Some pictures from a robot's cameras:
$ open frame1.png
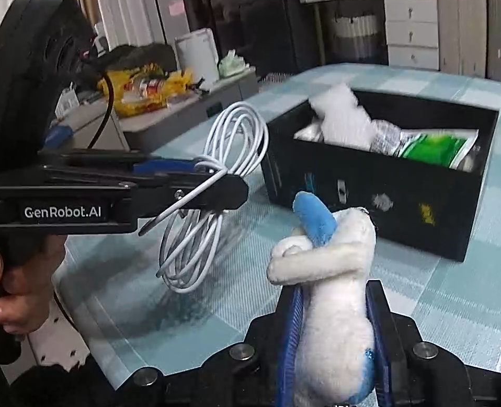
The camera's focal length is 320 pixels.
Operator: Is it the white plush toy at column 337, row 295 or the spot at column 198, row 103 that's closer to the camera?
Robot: white plush toy at column 337, row 295
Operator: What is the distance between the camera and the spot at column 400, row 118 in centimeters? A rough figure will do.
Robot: 27
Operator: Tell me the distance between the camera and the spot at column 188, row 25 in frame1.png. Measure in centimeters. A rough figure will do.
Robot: 297
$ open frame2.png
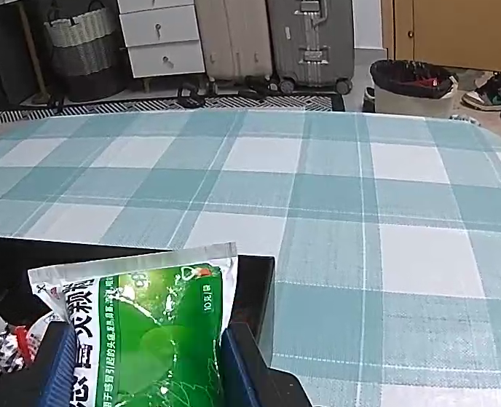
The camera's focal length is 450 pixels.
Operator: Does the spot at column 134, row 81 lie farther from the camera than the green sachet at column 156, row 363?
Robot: yes
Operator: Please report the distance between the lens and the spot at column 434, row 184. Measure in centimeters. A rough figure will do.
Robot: 40
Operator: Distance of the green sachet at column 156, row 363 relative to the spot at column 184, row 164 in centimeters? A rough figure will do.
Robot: 35
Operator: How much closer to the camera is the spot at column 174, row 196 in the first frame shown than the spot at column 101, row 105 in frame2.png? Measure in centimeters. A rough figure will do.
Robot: 183
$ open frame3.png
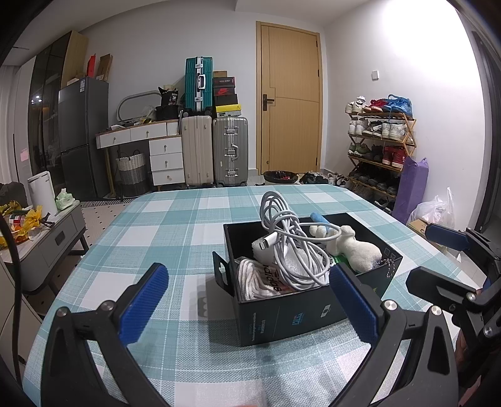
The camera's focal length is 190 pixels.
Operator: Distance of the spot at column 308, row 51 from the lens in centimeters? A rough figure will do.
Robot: 187
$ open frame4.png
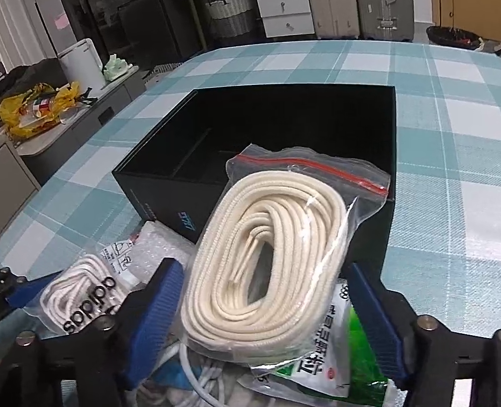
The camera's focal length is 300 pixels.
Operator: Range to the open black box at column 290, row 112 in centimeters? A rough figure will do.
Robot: 23
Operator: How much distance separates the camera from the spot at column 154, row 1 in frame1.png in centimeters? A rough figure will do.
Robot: 295
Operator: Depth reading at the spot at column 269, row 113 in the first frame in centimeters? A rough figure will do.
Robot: 50
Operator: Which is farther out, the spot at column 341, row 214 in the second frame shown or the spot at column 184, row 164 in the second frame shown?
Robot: spot at column 184, row 164 in the second frame shown
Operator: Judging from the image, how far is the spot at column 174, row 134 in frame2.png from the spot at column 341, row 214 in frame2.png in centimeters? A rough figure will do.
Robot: 24
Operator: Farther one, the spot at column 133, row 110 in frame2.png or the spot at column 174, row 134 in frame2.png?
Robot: spot at column 133, row 110 in frame2.png
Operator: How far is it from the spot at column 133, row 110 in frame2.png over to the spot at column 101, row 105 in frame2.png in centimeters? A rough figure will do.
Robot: 22
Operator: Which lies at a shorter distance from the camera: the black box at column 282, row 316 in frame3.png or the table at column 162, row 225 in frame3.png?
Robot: black box
